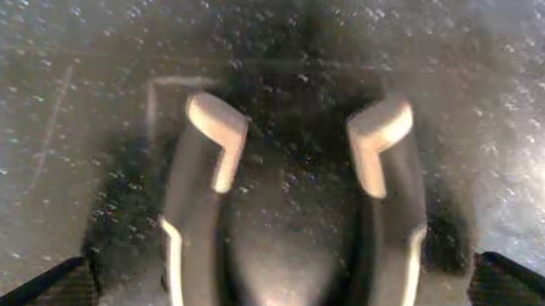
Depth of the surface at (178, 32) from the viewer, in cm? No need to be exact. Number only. 8
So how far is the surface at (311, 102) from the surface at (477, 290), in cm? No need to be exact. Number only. 6
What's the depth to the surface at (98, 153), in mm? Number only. 88
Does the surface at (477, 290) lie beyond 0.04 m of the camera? yes
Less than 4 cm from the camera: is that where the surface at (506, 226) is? no
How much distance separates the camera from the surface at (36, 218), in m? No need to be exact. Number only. 0.09
